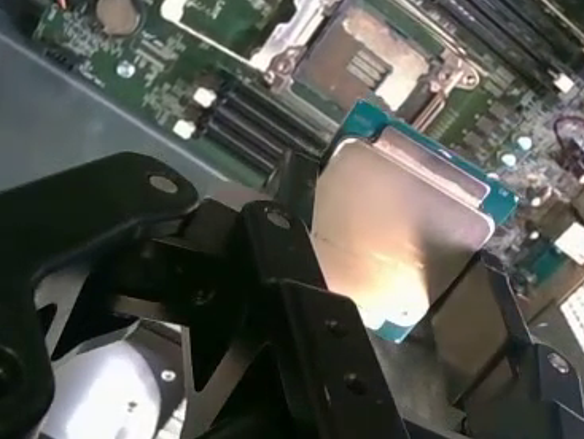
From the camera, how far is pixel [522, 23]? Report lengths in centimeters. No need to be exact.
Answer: 31
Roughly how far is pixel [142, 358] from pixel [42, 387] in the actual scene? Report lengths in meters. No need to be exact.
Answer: 0.39
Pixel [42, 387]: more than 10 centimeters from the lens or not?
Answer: no
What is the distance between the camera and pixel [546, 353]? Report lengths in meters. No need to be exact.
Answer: 0.11
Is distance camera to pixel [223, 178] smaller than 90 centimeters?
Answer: yes
